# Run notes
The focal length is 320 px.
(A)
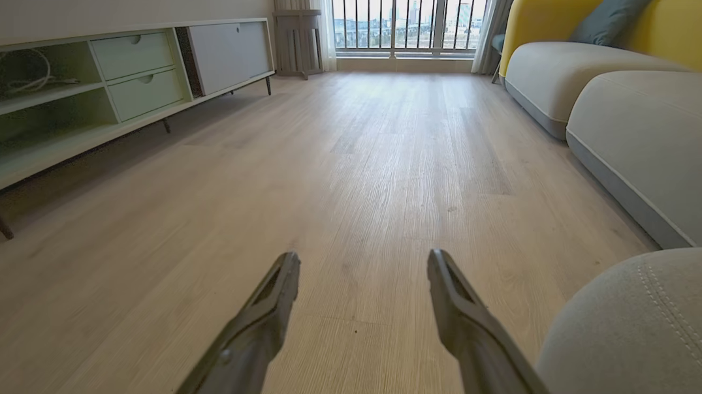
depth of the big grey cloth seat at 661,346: 8.7 inches
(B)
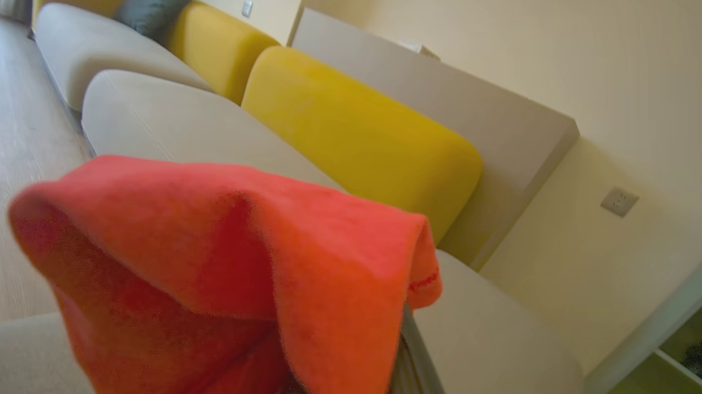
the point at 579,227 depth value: 47.4 inches
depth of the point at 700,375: 38.7 inches
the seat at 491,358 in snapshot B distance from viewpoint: 22.2 inches
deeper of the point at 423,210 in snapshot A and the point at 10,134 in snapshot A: the point at 10,134 in snapshot A
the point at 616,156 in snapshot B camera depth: 44.9 inches
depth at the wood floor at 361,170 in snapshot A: 50.2 inches
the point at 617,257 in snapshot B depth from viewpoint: 44.4 inches
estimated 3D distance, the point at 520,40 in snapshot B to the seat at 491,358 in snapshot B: 52.5 inches
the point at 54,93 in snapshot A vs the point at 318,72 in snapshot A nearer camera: the point at 54,93 in snapshot A
